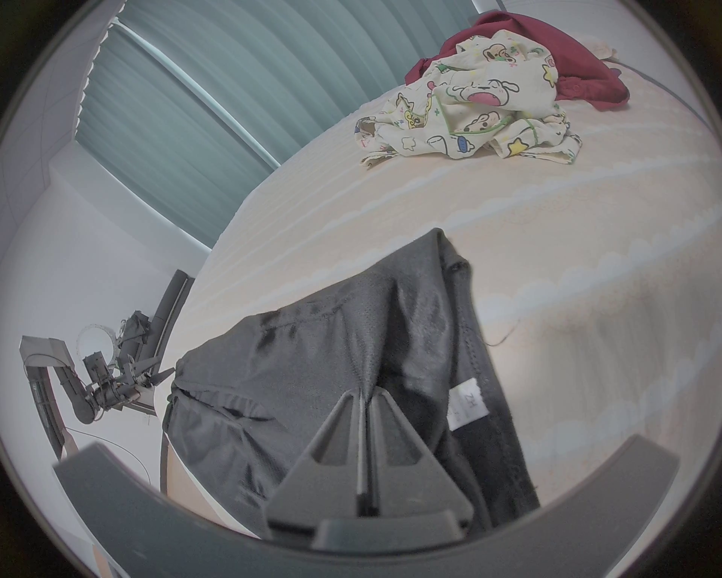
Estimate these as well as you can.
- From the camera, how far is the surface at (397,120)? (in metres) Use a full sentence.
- The distance from the camera to the surface at (397,120) is 0.240 metres.
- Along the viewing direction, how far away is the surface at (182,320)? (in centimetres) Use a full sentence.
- In this image, the depth of the surface at (182,320) is roughly 64.4 centimetres.
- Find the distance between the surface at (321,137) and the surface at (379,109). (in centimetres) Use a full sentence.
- Measured in 3D, the distance from the surface at (321,137) to the surface at (379,109) is 40.9 centimetres.
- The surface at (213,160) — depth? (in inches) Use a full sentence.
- Measured from the camera, the surface at (213,160) is 48.1 inches away.
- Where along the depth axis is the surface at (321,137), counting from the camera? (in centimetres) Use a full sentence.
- The range from the camera to the surface at (321,137) is 81.1 centimetres.
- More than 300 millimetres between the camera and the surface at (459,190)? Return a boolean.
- false
